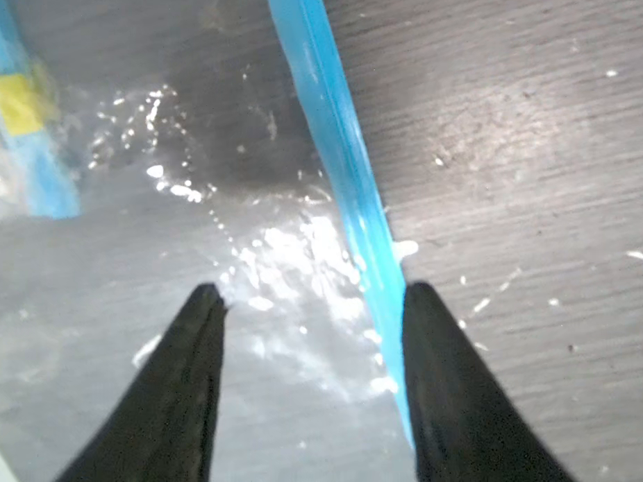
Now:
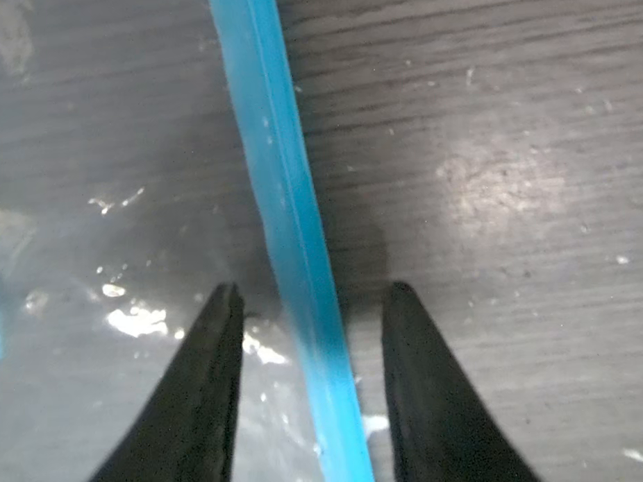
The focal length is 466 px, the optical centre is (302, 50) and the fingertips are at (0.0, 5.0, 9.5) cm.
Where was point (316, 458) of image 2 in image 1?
[356, 279]
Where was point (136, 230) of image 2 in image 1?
[184, 92]
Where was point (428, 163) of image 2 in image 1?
[430, 2]
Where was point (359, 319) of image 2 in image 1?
[382, 153]
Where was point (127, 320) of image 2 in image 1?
[182, 178]
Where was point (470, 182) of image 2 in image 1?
[468, 16]
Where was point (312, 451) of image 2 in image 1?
[352, 274]
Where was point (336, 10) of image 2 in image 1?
out of view
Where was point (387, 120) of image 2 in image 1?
out of view
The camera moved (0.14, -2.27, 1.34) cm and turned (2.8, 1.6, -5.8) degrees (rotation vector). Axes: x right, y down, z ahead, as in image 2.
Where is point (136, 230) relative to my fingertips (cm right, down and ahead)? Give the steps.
Match in image 1: (184, 92)
Lens distortion: small
With the camera's turn undone = (184, 92) rotated by (-2.8, -1.6, 5.8) degrees = (165, 102)
Shift in y = 102 - 230 = -128 px
Pixels from centre = 102 - 50 = 52 px
Depth = (focal length * move down - pixels from centre * move ahead) / shift = (466 * (-2.27) - 52 * 1.34) / (-128) = (-1057.82 - 69.68) / (-128) = -1127.5 / (-128) = 8.8 cm
Right of the camera ~ -3.2 cm
Down from the camera ~ 3.2 cm
Offset = (right, down, depth) - fingertips = (-3.2, 3.2, 8.8) - (0.0, 5.0, 9.5) = (-3.2, -1.8, -0.7) cm
If I closed now, would that point be between the fingertips? no
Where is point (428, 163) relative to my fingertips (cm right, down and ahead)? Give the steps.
Match in image 1: (430, 2)
Lens distortion: small
With the camera's turn undone = (430, 2) rotated by (-2.8, -1.6, 5.8) degrees = (419, 38)
Shift in y = 38 - 163 = -125 px
Pixels from centre = 38 - 50 = -12 px
Depth = (focal length * move down - pixels from centre * move ahead) / shift = (466 * (-2.27) - (-12) * 1.34) / (-125) = (-1057.82 - (-16.08)) / (-125) = -1041.74 / (-125) = 8.3 cm
Right of the camera = (x - centre x) * depth / focal length = (428 - 302) * 8.3 / 466 = 2.2 cm
Down from the camera = (y - centre y) * depth / focal length = (163 - 50) * 8.3 / 466 = 2.0 cm
Offset = (right, down, depth) - fingertips = (2.2, 2.0, 8.3) - (0.0, 5.0, 9.5) = (2.2, -3.0, -1.2) cm
If I closed now, would that point be between the fingertips? no
